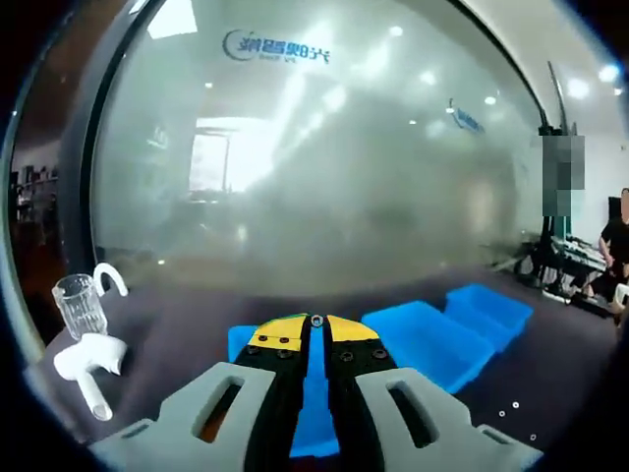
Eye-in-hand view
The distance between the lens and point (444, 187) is 51.2 centimeters.
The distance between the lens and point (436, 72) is 43.9 centimeters.
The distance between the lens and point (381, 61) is 38.9 centimeters.
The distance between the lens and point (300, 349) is 7.7 centimeters.
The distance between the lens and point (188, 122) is 32.1 centimeters.
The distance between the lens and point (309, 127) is 38.3 centimeters.
